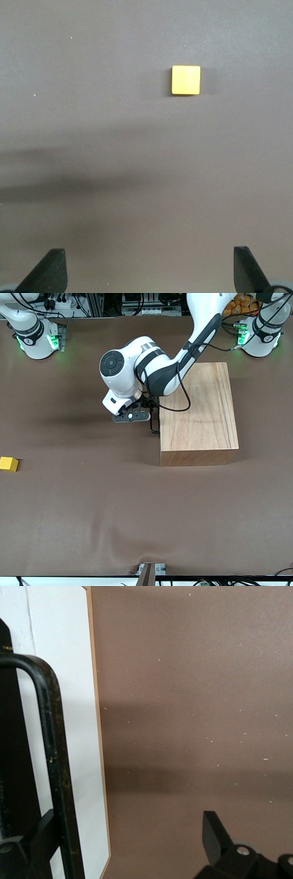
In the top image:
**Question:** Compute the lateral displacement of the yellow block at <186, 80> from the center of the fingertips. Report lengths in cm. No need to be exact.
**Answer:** Right by 4 centimeters

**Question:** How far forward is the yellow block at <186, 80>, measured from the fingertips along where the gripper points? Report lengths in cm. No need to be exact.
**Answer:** Roughly 37 centimeters

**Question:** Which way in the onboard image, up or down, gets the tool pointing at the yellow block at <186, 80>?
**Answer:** Up

